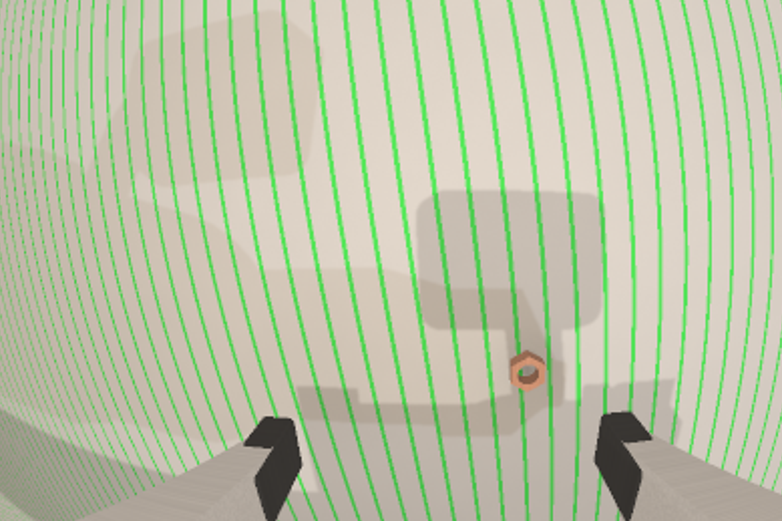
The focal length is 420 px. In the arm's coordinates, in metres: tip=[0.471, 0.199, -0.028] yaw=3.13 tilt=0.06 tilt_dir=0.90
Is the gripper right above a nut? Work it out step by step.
Nut: at (527, 379)
Going straight down, the gripper lands at: (450, 390)
Offset right in the image ≈ 0.023 m
Offset up in the image ≈ 0.004 m
Image right, in the arm's axes = (cos(yaw), sin(yaw)) = (cos(3.13), sin(3.13)) = (-1.000, 0.012)
Image up, in the arm's axes = (-sin(yaw), cos(yaw)) = (-0.012, -1.000)
Move = offset right × image right + offset up × image up = 0.023 × (-1.000, 0.012) + 0.004 × (-0.012, -1.000) = (-0.023, -0.004) m
Target = tip + move = (0.471, 0.199) + (-0.023, -0.004) = (0.448, 0.195) m
Length of the move = √((-0.023)² + (-0.004)²) = 0.023 m
Lined up (within 0.02 m)? 0.023 ≥ 0.02, so no
